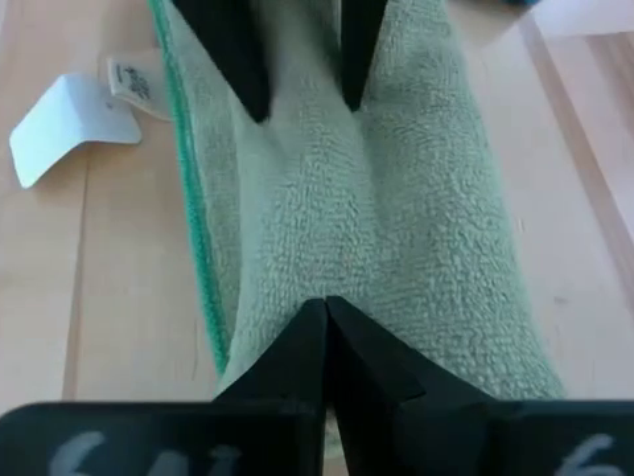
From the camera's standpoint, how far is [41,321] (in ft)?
0.40

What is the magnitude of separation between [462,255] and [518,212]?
1.47 inches

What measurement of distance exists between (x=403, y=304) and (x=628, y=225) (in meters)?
0.08

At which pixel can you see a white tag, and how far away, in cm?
(74, 111), 14.1 cm

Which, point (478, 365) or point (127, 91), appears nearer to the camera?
point (478, 365)

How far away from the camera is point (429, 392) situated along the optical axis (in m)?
0.06

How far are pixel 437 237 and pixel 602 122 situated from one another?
3.44 inches

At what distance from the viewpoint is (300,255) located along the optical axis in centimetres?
11.5

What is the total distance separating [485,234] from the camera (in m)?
0.12

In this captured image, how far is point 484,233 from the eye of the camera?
122 mm

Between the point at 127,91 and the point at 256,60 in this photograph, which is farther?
the point at 127,91

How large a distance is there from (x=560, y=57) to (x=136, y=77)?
0.16 metres

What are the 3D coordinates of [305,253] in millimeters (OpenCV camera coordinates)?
(-3, 4, 115)

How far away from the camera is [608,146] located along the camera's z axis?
155mm

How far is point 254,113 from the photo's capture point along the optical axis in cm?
13.0

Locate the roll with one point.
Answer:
(385, 251)

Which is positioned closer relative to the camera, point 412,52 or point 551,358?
point 551,358

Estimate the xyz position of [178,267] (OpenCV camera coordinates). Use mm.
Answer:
(-43, 9, 130)

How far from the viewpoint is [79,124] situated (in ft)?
0.46
